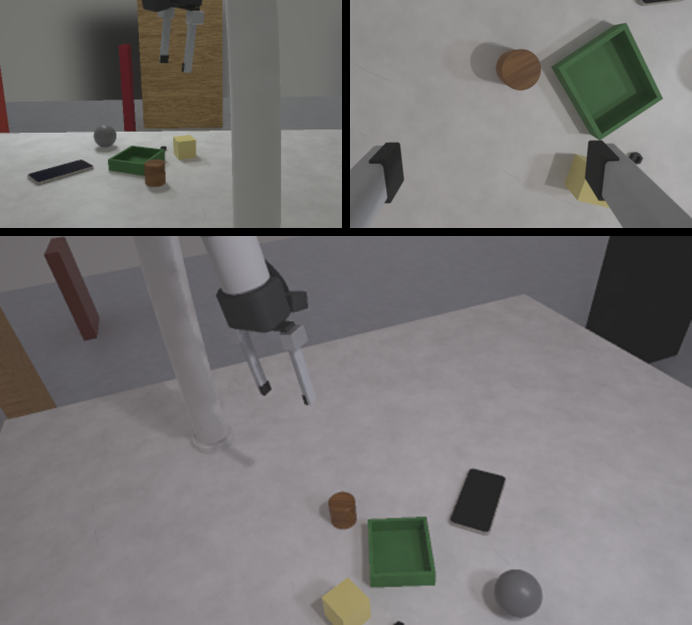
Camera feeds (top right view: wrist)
The lateral offset of the tray from the gripper fingertips is 159mm right.
The off-center distance of the cylinder from the gripper centerline is 29mm right.
Distance from the claw tips to the nut is estimated at 380mm.
The approach-axis offset between the TCP and the tray is 286mm.
